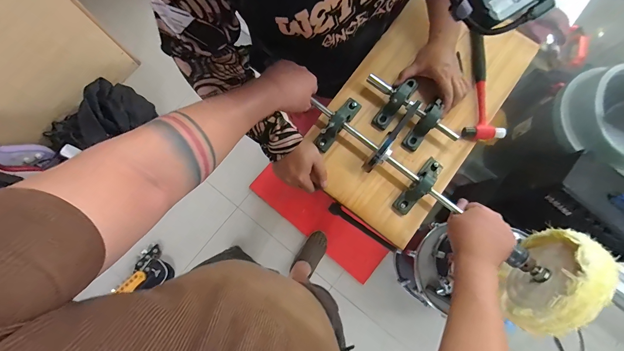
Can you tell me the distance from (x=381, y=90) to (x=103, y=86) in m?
1.43

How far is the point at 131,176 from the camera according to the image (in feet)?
0.93

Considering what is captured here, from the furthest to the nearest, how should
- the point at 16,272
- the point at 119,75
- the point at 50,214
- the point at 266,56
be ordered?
1. the point at 119,75
2. the point at 266,56
3. the point at 50,214
4. the point at 16,272

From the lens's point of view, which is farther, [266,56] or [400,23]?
[266,56]

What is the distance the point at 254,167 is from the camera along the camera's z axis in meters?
1.46

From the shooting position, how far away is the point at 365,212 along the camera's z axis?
0.57 metres

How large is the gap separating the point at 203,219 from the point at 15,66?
36.68 inches

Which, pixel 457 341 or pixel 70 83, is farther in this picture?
pixel 70 83

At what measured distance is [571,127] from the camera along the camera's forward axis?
0.91 m

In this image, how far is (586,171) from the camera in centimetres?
81.4

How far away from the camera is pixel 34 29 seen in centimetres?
109.0

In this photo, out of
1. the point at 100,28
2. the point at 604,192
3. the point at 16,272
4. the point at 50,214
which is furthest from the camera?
the point at 100,28

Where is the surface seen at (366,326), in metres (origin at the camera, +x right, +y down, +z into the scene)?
(0.232, 0.637, 1.242)

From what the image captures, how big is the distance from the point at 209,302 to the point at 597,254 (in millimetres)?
590

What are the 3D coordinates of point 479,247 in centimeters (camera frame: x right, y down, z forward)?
(27.5, 11.8, 48.5)

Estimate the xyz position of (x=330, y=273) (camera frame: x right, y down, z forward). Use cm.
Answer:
(9.1, 47.7, 143.5)

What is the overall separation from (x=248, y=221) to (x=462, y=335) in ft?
3.89

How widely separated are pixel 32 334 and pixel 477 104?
0.70 metres

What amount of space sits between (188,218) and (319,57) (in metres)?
1.06

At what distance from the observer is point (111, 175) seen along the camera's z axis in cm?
26.6

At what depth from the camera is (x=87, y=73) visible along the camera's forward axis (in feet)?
4.40

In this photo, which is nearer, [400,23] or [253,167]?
[400,23]

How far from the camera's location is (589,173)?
81.4 centimetres
